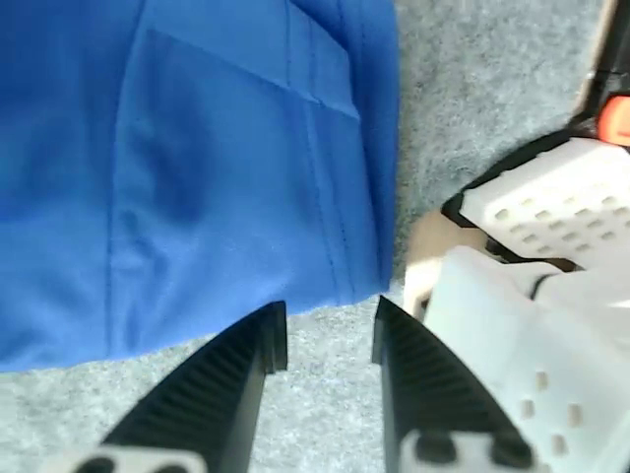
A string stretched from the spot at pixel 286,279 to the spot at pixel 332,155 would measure 5.0 cm.
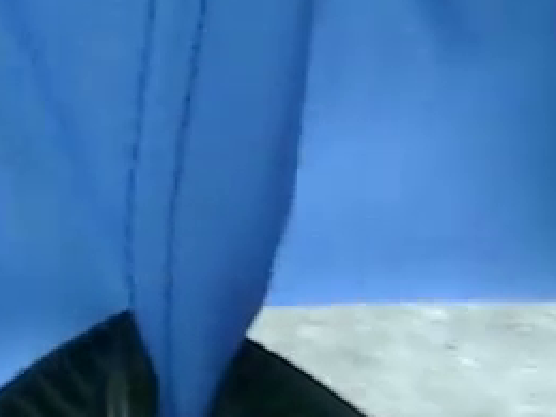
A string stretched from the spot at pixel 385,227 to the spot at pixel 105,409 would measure 8.2 cm.
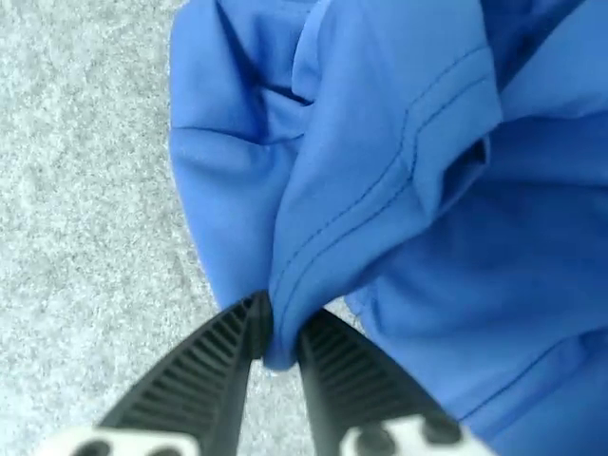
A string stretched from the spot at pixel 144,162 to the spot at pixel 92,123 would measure 3.3 cm.
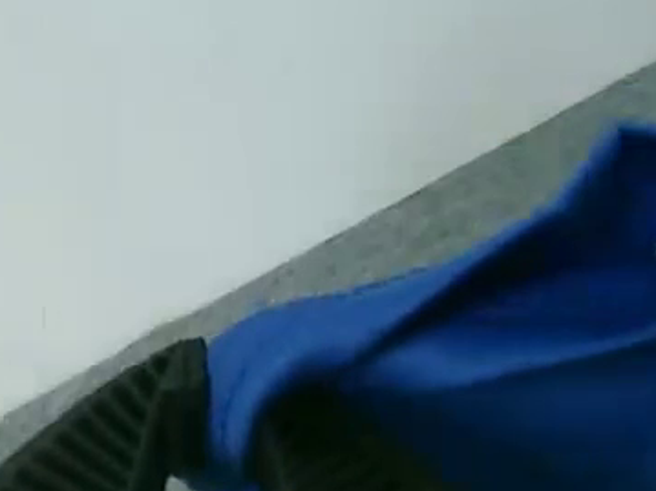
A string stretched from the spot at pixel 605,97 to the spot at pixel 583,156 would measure 5.5 cm.
